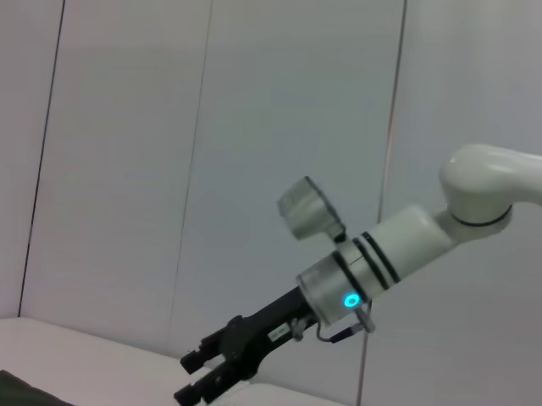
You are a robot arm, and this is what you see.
- From the camera, how far is the point at column 43, row 271?
Options: 110.4 cm | 238.9 cm | 162.4 cm
- 110.4 cm
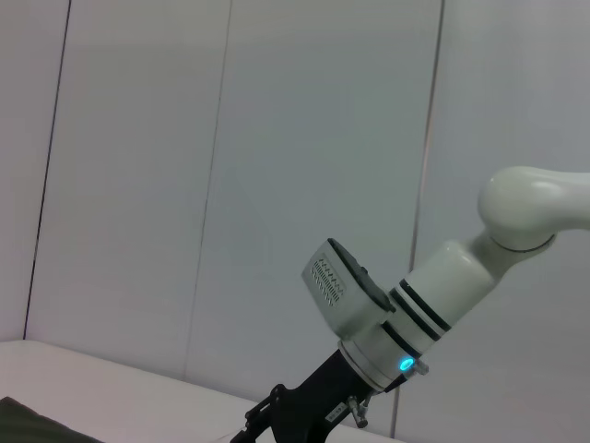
- From the camera, how far is the point at column 366, row 212?
Options: 86.0 cm | 166.2 cm
- 86.0 cm
